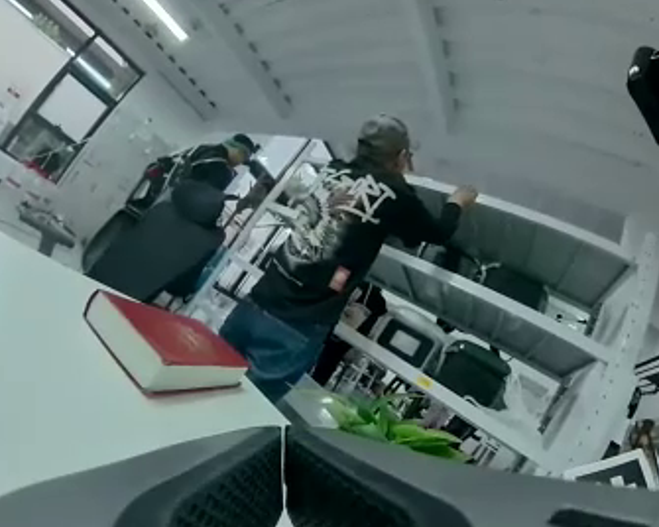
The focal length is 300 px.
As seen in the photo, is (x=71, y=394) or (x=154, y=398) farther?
(x=154, y=398)

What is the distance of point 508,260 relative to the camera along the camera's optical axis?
1720 millimetres

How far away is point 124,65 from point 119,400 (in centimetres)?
561.6

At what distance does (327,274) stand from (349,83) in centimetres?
253.7

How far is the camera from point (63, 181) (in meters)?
3.146

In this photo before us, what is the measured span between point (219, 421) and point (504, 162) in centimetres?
267.7

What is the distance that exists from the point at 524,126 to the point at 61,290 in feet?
9.287

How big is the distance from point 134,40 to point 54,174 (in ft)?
8.068

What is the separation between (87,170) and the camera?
331.7 centimetres

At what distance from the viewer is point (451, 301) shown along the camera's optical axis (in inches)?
60.69

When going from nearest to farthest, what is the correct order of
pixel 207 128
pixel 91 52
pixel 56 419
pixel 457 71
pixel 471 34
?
pixel 56 419
pixel 471 34
pixel 457 71
pixel 91 52
pixel 207 128

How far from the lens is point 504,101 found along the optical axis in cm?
200.6

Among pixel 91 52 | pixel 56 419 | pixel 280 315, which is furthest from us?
pixel 91 52

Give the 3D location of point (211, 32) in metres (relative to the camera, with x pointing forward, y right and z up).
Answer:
(2.640, -1.180, 2.547)

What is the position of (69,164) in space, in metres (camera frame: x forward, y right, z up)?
(3.448, -3.900, 1.624)

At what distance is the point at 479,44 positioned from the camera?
1.729 m

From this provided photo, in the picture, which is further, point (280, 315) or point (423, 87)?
point (423, 87)

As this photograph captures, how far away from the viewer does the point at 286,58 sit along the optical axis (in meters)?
2.824

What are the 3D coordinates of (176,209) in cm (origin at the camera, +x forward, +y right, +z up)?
(117.4, -65.6, 24.4)

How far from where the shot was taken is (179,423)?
0.989 feet

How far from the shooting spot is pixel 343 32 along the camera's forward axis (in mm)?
2220

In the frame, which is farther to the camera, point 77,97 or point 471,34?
point 77,97

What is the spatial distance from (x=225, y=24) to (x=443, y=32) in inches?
88.60
